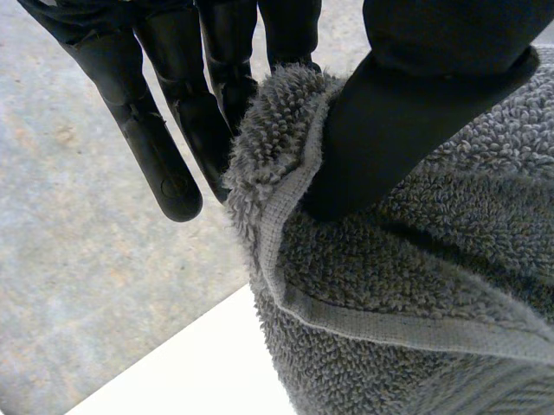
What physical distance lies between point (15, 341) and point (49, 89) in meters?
0.43

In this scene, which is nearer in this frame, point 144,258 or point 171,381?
point 171,381

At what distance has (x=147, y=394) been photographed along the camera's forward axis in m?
0.52

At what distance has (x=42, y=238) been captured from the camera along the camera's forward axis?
57.7 cm

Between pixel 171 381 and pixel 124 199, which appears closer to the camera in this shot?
pixel 171 381

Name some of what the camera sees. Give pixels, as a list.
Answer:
- towel (415, 303)

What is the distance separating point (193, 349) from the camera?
566 mm

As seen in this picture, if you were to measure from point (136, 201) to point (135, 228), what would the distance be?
49mm

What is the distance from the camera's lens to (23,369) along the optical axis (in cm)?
56.8

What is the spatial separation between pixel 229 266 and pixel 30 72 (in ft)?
1.60

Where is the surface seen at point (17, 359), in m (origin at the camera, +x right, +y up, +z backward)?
(-0.436, -0.250, -0.566)

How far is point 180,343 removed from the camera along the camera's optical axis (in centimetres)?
60.5

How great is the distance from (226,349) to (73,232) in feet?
1.11

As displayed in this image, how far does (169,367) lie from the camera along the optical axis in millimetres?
557

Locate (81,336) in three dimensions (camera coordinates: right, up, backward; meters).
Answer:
(-0.346, -0.224, -0.595)

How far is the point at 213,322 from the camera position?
0.61 meters

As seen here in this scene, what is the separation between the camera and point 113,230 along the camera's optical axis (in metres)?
0.61
